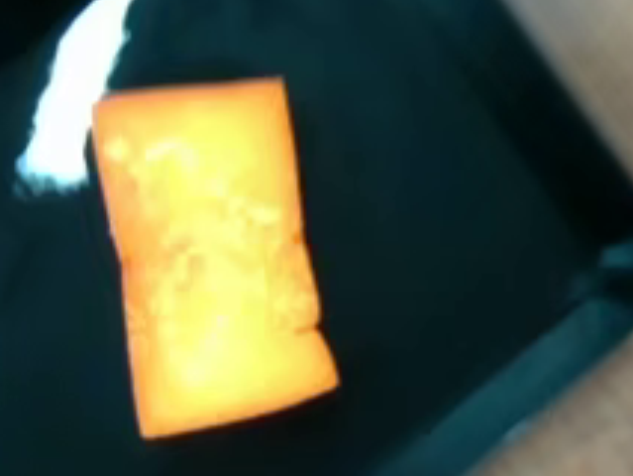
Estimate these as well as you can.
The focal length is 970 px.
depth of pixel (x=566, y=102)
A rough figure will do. Around 27 cm.
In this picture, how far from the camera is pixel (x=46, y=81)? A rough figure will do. Around 30 cm.
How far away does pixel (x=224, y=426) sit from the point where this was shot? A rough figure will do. Around 30 cm.
